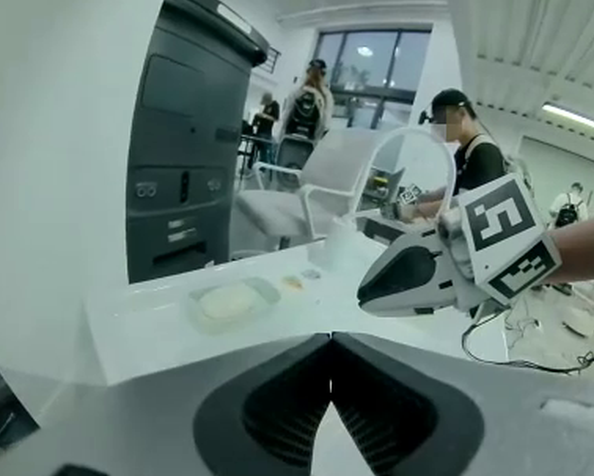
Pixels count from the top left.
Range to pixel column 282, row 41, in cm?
Approx. 587.8 centimetres
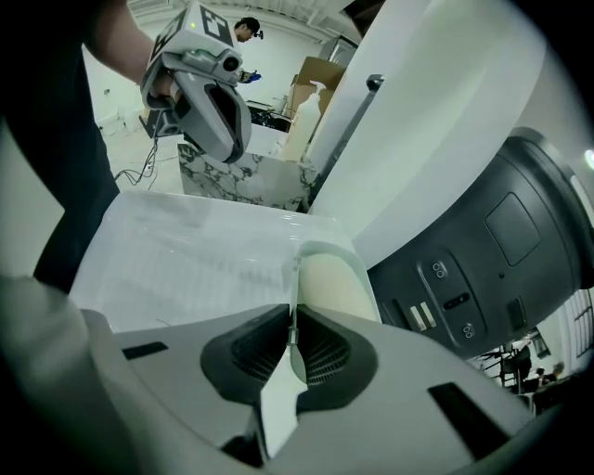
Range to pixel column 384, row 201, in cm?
Approx. 21.8 centimetres
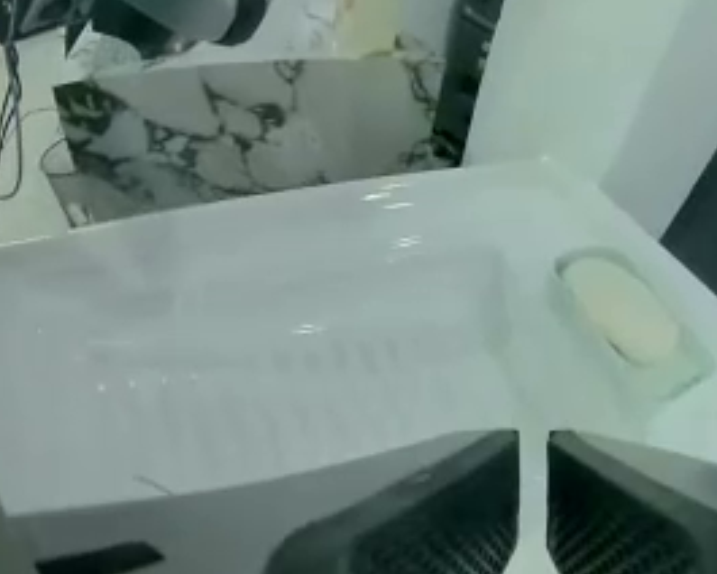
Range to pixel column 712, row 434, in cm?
Approx. 18.3 centimetres
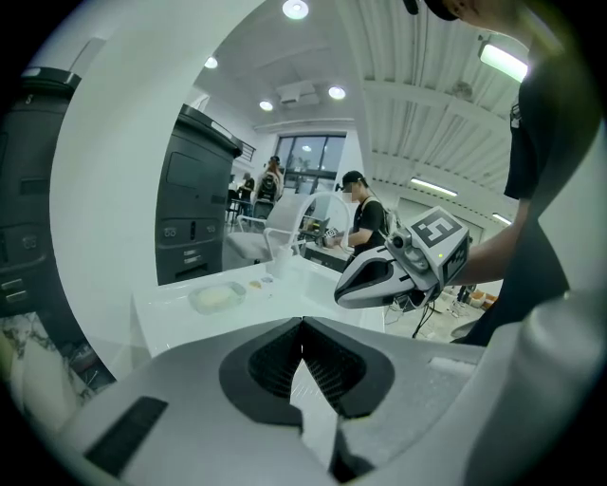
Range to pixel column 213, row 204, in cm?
Approx. 65.0 centimetres
